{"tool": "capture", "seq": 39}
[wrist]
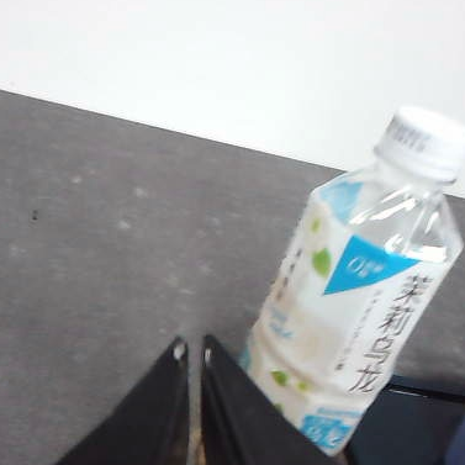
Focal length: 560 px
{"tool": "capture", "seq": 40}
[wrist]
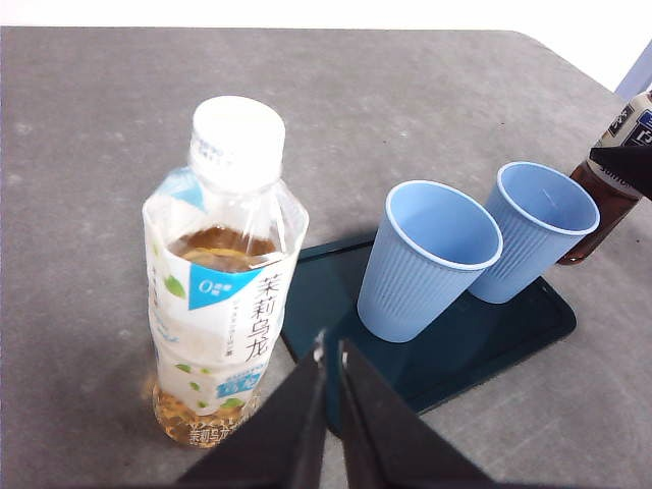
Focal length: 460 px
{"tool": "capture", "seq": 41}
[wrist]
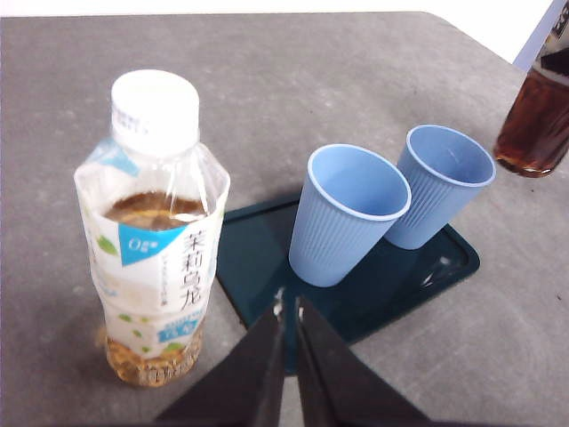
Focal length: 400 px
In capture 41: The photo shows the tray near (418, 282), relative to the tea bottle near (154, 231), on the right.
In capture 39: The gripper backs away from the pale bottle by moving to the left.
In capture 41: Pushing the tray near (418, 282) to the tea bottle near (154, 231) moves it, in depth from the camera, closer
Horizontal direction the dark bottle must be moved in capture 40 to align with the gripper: left.
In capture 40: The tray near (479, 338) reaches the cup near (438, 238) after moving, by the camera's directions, 1.7 inches left, 3.3 inches up and 1.4 inches back.
